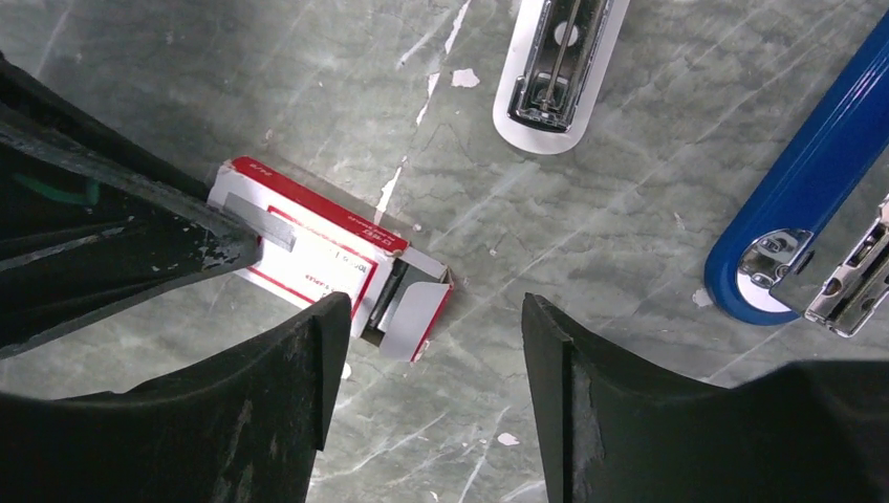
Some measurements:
Query: What's the remaining forward stroke to the grey strip?
Result: Still 0.026 m.
Query: In this image, how far are the gripper's fingertips from the blue stapler?
Result: That's about 0.120 m.
Query: Which way should the end effector shift to line up with the small red-and-white box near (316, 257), left or right?
Result: The small red-and-white box? left.
Query: hmm, the grey strip... left of my hand or right?
Result: I'd say left.
